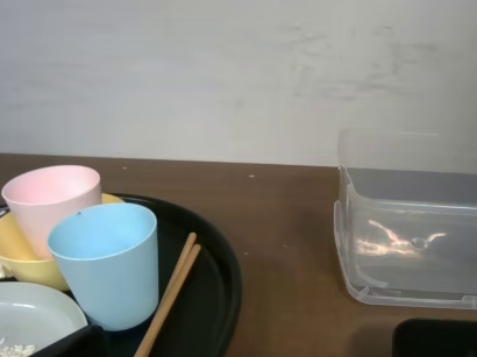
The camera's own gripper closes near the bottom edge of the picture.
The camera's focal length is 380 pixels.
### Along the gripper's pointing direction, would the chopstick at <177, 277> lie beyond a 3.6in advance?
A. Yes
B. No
A

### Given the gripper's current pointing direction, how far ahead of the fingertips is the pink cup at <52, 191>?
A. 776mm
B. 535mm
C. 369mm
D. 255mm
D

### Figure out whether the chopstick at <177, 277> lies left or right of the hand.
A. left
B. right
A

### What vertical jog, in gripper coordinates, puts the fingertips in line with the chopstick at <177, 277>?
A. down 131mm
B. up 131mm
A

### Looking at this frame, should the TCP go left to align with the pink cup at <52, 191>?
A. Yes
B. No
A

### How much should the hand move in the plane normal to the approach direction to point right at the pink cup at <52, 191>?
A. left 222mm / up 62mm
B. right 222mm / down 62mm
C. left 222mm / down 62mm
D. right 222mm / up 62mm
C

